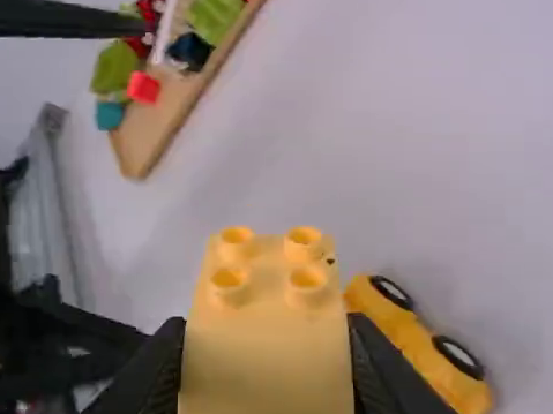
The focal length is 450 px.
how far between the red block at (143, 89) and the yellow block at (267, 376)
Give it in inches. approx. 20.6 in
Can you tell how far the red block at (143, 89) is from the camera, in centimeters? approx. 56.0 cm
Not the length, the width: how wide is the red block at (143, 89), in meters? approx. 0.037 m
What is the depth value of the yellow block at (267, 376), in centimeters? approx. 8.0 cm
